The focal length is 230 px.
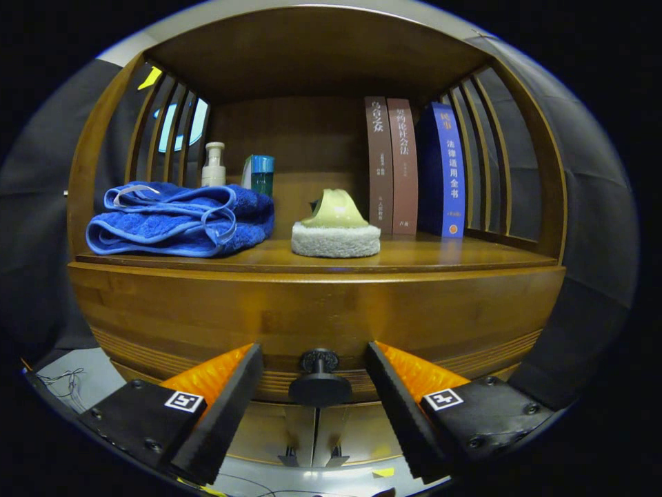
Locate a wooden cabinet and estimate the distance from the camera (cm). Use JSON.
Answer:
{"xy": [144, 304], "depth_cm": 12.3}

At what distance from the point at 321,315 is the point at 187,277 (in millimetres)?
90

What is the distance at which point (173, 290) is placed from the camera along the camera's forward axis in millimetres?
123

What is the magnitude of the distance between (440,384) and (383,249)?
5.64 inches

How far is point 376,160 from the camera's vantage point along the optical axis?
0.309 m

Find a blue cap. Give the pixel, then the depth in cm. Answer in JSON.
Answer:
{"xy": [263, 162], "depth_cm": 32.7}

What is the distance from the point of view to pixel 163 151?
0.875 ft

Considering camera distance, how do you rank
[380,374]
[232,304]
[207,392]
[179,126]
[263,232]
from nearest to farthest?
1. [207,392]
2. [380,374]
3. [232,304]
4. [263,232]
5. [179,126]

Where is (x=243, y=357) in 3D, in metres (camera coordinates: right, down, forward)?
(-0.050, 0.072, 0.109)

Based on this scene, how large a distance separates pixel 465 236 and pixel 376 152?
0.698 ft

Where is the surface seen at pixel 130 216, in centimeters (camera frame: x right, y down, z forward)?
(-17.4, -3.6, 13.8)

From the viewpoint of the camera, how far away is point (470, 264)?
14.8 centimetres

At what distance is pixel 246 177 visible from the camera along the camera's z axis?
0.349 metres

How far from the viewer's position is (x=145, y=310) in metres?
0.124

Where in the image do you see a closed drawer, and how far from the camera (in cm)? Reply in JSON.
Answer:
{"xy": [310, 324], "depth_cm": 13.2}

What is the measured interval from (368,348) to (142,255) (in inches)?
7.72

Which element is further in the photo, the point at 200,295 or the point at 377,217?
the point at 377,217

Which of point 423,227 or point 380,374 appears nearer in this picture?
point 380,374

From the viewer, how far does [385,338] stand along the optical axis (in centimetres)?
13.9

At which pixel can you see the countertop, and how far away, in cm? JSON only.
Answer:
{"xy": [420, 255], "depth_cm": 17.6}

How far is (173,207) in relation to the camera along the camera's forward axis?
14.8 centimetres
